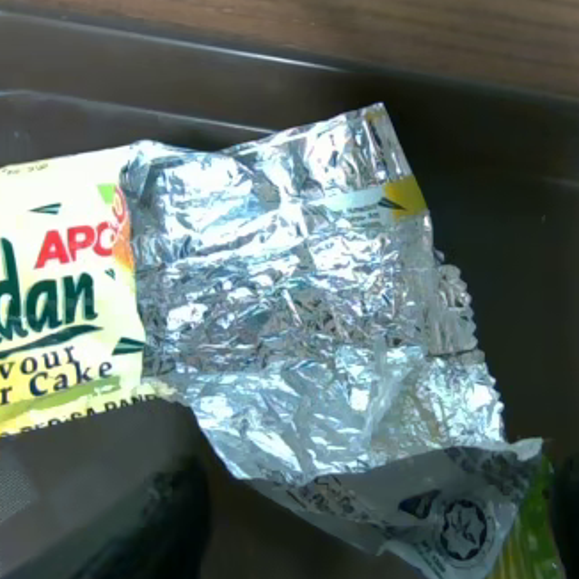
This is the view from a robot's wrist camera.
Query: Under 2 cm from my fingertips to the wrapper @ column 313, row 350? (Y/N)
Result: N
